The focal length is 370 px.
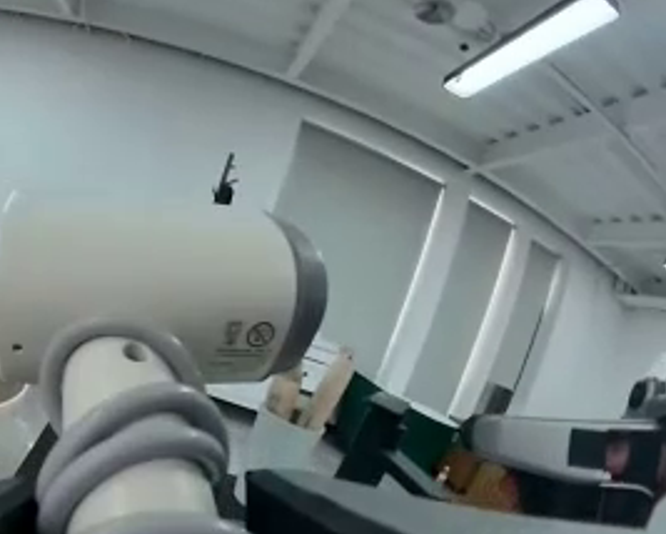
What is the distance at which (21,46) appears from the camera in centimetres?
226.0

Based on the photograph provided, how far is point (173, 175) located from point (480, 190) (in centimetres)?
304.2

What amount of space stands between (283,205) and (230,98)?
1.029 meters

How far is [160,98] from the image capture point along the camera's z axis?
2813 millimetres

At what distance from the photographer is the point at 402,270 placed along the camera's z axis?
3844 mm

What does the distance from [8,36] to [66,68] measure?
2.292ft

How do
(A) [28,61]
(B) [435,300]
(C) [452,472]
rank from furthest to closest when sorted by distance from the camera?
(B) [435,300]
(C) [452,472]
(A) [28,61]

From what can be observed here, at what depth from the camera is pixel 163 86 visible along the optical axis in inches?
111.08

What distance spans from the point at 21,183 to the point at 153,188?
1.141m

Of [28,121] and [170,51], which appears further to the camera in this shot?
[170,51]

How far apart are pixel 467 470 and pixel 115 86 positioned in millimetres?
4435

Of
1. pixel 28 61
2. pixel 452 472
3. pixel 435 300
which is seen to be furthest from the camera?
pixel 435 300

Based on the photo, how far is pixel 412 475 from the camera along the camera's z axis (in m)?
0.421

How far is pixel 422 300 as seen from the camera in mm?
3835

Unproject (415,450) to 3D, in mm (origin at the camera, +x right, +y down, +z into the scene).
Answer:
(742, 1430, 3068)

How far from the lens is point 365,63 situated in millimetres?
3039

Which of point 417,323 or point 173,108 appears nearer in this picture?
point 173,108

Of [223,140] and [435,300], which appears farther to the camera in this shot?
[435,300]

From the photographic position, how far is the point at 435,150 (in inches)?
156.00

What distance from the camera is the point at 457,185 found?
157.93 inches

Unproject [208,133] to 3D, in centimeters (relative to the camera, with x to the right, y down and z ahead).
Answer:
(-96.2, -114.2, 299.0)

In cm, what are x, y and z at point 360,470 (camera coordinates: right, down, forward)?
(5.1, 25.6, 47.5)

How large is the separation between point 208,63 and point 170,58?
0.327 m
